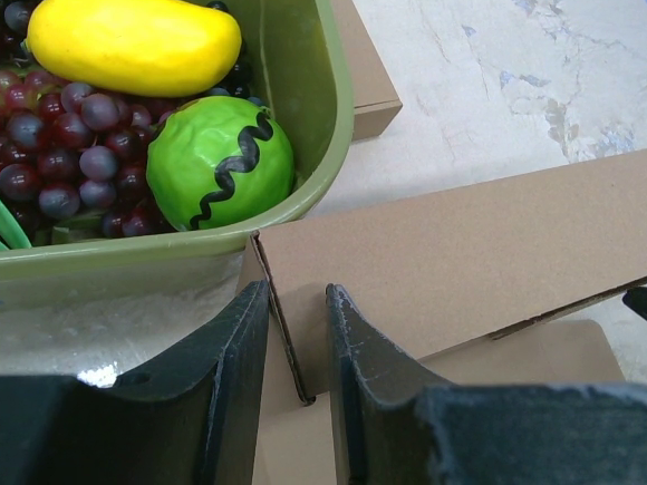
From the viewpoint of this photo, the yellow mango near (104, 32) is 9 inches away.
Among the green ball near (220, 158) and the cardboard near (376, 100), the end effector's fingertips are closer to the green ball.
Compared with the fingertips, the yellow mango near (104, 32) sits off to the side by 4 inches to the left.
